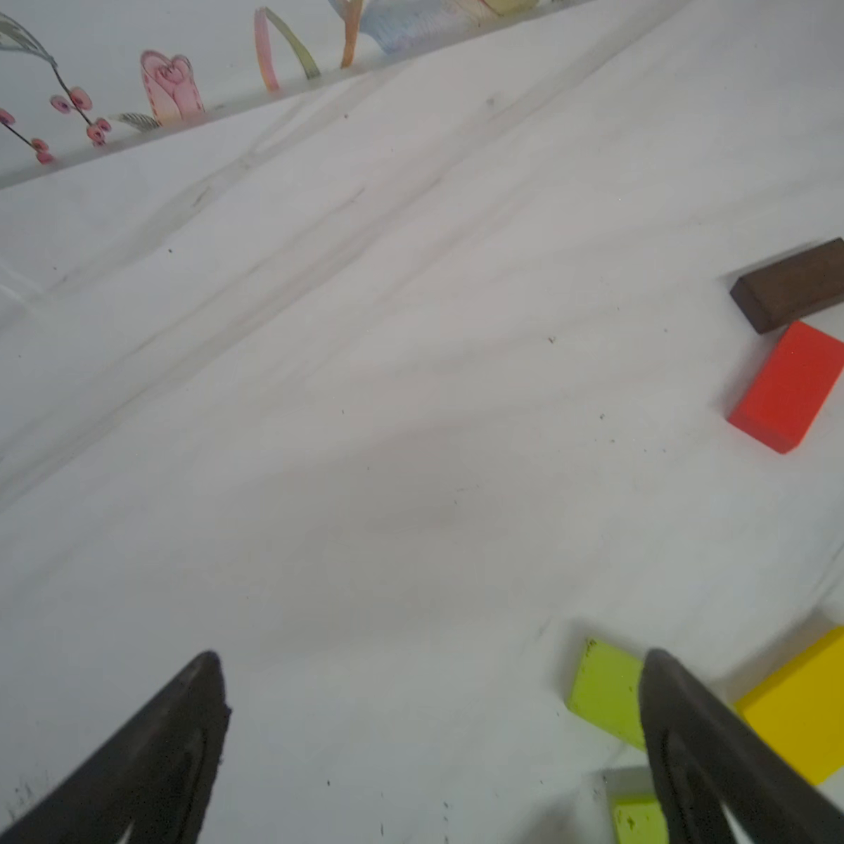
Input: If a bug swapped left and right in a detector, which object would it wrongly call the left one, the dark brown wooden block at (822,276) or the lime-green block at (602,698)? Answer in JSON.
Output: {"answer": "the dark brown wooden block"}
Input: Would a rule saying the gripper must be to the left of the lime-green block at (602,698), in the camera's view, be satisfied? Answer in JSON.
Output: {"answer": "yes"}
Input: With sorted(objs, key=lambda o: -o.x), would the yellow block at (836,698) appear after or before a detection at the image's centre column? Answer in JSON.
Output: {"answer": "before"}
